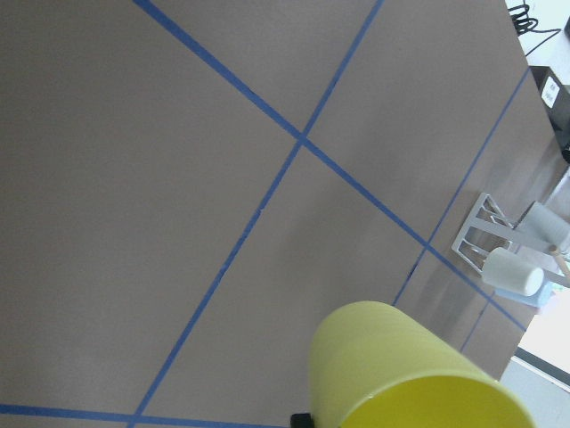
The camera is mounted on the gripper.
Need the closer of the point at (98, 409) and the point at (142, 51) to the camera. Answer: point at (142, 51)
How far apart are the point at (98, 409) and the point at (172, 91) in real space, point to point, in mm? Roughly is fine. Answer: 356
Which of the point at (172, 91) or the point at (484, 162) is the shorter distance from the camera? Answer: point at (172, 91)
